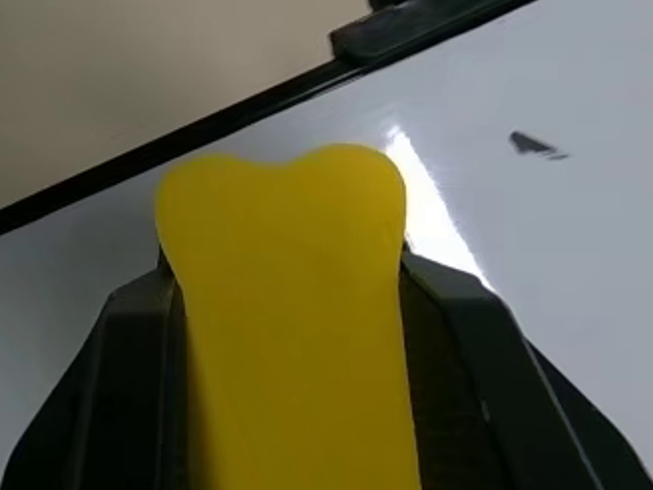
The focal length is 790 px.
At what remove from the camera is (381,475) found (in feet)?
0.287

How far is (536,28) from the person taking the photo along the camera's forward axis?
0.141m

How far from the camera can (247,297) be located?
0.301 feet

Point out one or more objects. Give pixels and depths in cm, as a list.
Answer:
- yellow eraser (283, 341): 9.1 cm

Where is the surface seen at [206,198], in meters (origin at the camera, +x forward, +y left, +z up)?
(0.097, 0.015, 0.006)

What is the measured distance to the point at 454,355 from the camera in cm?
7.9

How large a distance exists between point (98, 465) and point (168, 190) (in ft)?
0.141

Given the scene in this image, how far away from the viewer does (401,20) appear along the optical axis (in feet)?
0.435

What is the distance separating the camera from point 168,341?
3.11 inches

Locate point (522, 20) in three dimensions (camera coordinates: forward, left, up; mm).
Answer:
(141, -33, 39)

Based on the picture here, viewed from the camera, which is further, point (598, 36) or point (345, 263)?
point (598, 36)

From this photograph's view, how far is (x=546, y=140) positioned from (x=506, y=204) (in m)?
0.013

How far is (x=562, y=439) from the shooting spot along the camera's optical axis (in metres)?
0.070

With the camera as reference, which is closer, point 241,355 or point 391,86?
point 241,355

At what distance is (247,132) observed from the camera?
0.454 feet

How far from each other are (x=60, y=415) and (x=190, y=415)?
0.018 m

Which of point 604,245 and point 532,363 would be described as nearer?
point 532,363
